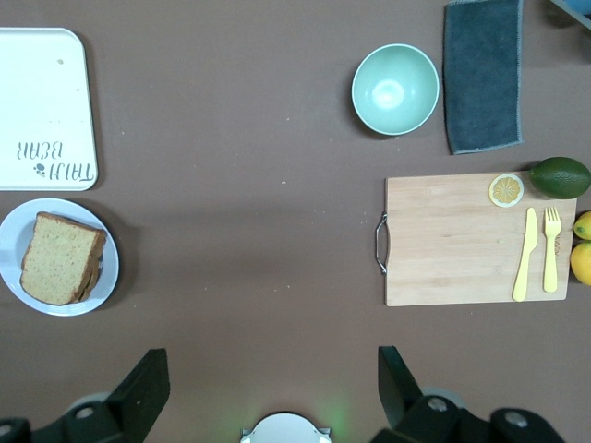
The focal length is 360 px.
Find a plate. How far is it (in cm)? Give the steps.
Position in the image: (12, 242)
Opposite edges: (60, 198), (60, 316)
Size in the image = 316 - 198 = 118 px
True size ≈ 22.2 cm
Distance = focal length × true size / size in the image = 360 × 22.2 / 118 = 67.7 cm
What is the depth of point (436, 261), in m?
0.644
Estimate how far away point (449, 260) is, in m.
0.643
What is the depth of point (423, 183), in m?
0.617
